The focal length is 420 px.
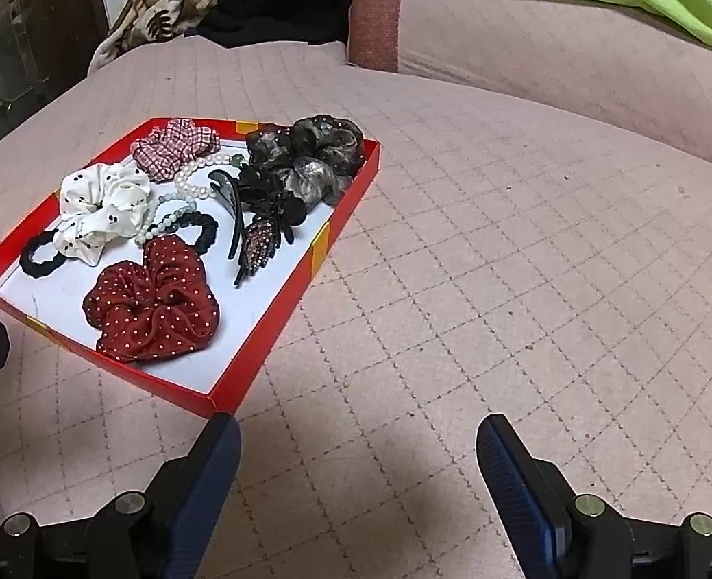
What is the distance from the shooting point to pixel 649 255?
29.9 centimetres

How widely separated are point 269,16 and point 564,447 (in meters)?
0.780

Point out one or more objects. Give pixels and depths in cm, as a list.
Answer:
- dotted scrunchie (153, 305): 22.0 cm
- bed (571, 274): 28.4 cm
- tray (290, 281): 23.6 cm
- pink bolster (537, 34): 48.4 cm

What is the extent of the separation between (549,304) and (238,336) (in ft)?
0.659

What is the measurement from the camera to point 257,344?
0.215m

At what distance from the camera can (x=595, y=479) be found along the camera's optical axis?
178 millimetres

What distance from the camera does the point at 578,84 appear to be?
19.65 inches

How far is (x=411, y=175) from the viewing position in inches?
14.28

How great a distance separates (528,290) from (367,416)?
145 mm

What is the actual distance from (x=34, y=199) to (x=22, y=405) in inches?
10.85

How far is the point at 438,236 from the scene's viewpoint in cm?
30.8

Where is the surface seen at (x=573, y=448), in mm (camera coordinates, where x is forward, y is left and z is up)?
(191, -115, -83)

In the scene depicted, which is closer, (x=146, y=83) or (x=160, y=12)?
(x=146, y=83)

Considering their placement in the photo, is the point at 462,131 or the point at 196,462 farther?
the point at 462,131

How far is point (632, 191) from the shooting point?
36.0 cm

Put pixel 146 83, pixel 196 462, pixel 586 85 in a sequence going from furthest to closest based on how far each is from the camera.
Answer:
pixel 146 83 > pixel 586 85 > pixel 196 462

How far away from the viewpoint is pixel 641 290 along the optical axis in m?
0.272

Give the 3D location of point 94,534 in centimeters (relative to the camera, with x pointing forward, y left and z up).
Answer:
(5.9, 5.0, -4.6)
